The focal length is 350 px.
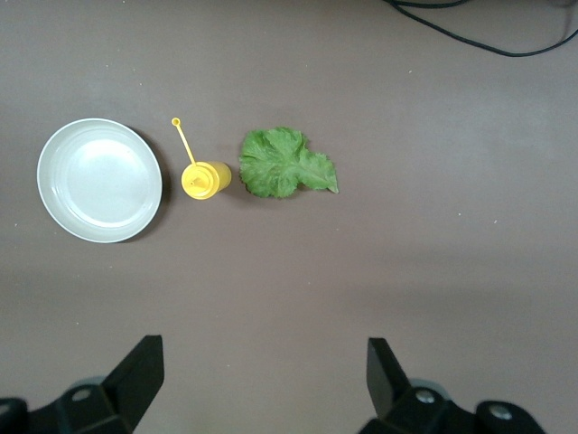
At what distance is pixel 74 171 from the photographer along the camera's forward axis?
56.9 centimetres

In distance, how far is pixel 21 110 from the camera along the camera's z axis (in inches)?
22.05

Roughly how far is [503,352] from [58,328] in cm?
80.5

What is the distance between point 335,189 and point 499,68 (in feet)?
1.08

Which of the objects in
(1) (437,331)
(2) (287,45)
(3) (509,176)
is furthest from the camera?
(1) (437,331)

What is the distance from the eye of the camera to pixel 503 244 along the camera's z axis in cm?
60.2

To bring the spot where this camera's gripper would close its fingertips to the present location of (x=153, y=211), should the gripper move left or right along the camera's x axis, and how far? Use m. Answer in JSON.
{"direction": "left", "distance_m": 0.213}

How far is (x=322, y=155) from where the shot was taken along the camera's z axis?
22.47 inches

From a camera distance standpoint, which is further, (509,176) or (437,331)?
(437,331)

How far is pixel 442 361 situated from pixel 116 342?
59.1cm

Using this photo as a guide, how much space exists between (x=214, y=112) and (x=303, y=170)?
0.17m

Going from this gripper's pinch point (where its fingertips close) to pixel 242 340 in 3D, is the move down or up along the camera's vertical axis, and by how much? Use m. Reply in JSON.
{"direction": "down", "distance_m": 0.158}

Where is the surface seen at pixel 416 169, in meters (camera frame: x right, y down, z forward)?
(0.209, -0.082, 0.582)

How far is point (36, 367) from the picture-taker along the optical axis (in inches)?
24.75

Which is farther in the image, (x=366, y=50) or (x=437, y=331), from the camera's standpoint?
(x=437, y=331)

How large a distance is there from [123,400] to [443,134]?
1.924 ft

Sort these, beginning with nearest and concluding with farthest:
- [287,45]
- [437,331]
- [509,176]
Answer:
[287,45]
[509,176]
[437,331]

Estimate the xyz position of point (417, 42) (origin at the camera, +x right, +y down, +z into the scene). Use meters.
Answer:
(0.201, -0.279, 0.551)

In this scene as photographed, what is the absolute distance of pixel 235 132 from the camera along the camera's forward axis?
0.57 metres

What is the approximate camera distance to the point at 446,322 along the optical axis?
62.2 centimetres

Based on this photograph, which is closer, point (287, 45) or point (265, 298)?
point (287, 45)

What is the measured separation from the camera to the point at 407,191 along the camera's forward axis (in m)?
0.59

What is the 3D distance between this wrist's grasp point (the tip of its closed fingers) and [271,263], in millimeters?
441

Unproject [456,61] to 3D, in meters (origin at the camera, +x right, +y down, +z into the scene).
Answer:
(0.265, -0.252, 0.556)

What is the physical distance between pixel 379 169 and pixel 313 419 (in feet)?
1.55

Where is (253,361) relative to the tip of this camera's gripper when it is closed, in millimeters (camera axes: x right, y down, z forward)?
(-58, 198, 467)

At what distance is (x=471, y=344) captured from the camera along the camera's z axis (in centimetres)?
62.9
